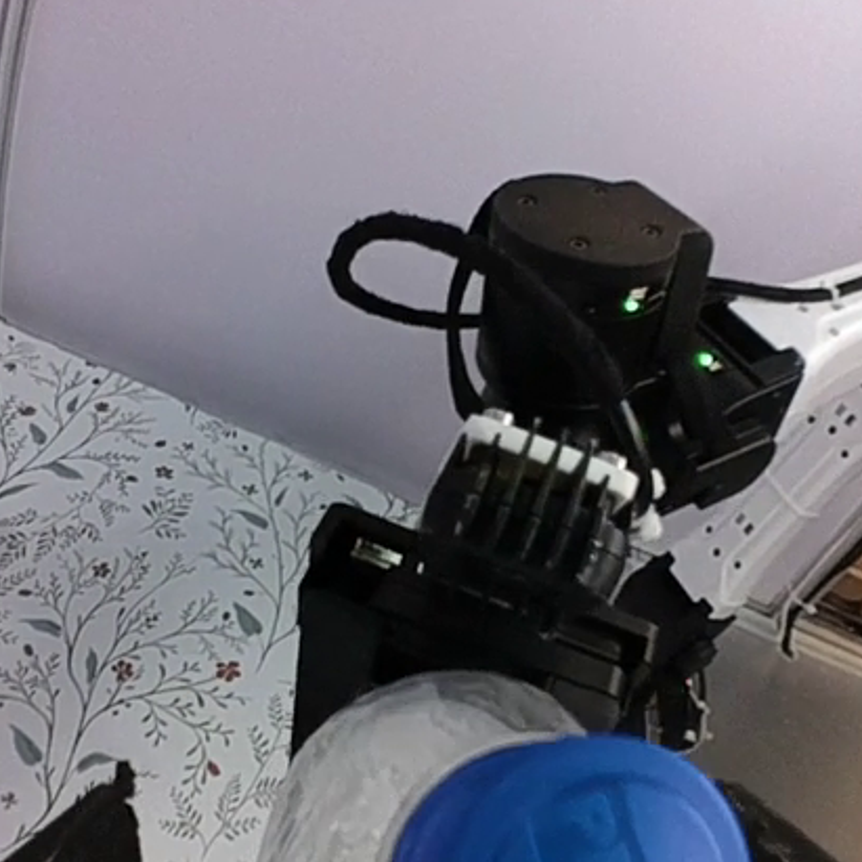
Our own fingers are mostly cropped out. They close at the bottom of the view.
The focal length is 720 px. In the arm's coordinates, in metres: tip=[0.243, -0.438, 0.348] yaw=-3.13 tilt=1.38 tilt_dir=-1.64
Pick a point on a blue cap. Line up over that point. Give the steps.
Blue cap: at (569, 858)
Where the gripper would land: below the picture
Gap right in the picture ≈ -0.005 m
Gap up in the picture ≈ -0.023 m, ignoring height (the point only appears above the landing spot because of the viewpoint)
Picture right, in the arm's axes = (cos(yaw), sin(yaw)) = (cos(-3.13), sin(-3.13)) = (-1.000, -0.012)
Picture up, in the arm's axes = (-sin(yaw), cos(yaw)) = (0.012, -1.000)
Move = gap right × picture right + gap up × picture up = -0.005 × (-1.000, -0.012) + (-0.023) × (0.012, -1.000) = (0.005, 0.023) m
New position = tip + move = (0.243, -0.438) + (0.005, 0.023) = (0.248, -0.415) m
Length of the move = √(0.005² + 0.023²) = 0.024 m
Lined up before moving (within 0.02 m)? 0.024 ≥ 0.02, so no
